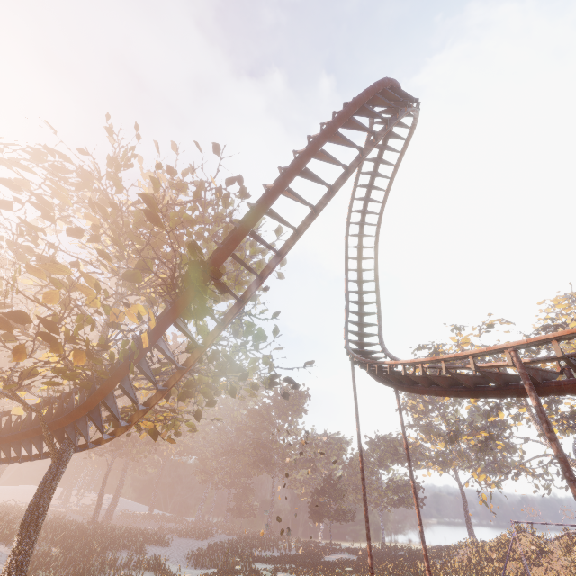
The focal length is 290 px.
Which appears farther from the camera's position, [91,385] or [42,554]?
[42,554]

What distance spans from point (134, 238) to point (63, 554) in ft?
100

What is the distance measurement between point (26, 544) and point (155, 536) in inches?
1643

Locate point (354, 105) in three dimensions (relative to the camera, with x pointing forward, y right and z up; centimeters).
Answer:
(982, 226, 621)

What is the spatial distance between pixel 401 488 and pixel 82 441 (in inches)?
2214

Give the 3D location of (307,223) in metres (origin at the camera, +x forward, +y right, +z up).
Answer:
(9.12, 0.61, 2.04)

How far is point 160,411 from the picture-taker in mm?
17062

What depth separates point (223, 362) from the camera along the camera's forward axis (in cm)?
1215

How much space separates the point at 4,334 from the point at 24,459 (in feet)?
26.8

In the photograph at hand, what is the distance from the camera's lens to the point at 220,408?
201ft

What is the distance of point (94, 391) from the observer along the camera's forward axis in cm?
909

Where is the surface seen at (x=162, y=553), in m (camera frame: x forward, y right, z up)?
(35.09, -15.30, -32.41)

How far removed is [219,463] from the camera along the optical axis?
235ft

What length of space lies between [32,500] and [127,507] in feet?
304

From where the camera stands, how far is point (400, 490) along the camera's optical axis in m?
54.8

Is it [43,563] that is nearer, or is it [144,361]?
[144,361]

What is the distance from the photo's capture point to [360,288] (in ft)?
68.5

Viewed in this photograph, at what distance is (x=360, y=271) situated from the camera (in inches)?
836

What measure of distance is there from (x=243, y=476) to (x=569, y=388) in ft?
272

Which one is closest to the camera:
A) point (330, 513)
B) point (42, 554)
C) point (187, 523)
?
point (42, 554)

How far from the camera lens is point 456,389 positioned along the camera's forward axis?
29.8ft

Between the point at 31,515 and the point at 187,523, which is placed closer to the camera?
the point at 31,515

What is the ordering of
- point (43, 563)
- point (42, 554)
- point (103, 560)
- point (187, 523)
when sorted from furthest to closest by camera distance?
1. point (187, 523)
2. point (103, 560)
3. point (42, 554)
4. point (43, 563)
